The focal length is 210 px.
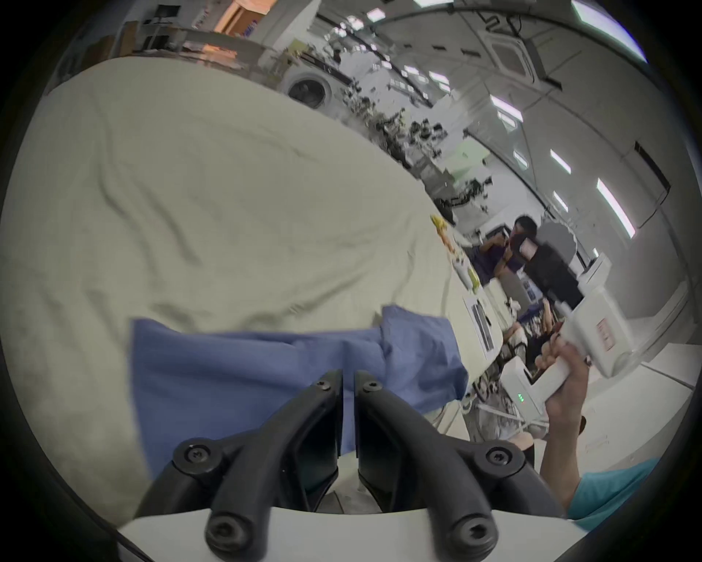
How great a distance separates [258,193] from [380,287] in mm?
230

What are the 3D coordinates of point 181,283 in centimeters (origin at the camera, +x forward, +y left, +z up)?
(14.1, 14.8, -0.2)

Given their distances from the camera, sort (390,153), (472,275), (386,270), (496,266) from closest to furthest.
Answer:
(386,270) < (472,275) < (496,266) < (390,153)

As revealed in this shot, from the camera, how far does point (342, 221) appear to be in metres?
0.348

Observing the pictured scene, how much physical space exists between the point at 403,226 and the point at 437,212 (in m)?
0.684

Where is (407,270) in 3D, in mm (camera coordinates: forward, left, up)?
(421, -116, 23)

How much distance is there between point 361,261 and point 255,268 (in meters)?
0.173

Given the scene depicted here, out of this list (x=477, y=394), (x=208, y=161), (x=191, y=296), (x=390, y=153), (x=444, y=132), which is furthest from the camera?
(x=444, y=132)

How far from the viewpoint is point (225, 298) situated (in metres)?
0.166

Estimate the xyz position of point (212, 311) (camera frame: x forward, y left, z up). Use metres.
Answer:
(0.152, 0.121, -0.026)

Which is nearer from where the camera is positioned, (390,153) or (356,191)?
(356,191)

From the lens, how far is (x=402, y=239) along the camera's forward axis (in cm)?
48.4

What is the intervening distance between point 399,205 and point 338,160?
0.233m

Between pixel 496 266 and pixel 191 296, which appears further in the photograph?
pixel 496 266

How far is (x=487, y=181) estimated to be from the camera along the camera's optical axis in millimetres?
3519

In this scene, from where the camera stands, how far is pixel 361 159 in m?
0.626

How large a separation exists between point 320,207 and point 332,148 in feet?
1.053

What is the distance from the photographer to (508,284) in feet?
8.972

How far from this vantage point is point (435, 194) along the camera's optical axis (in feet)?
16.444

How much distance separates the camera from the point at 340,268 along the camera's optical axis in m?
0.287

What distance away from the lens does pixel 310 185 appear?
0.338 metres

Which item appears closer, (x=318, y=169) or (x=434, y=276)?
(x=318, y=169)

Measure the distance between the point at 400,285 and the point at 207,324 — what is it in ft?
1.029
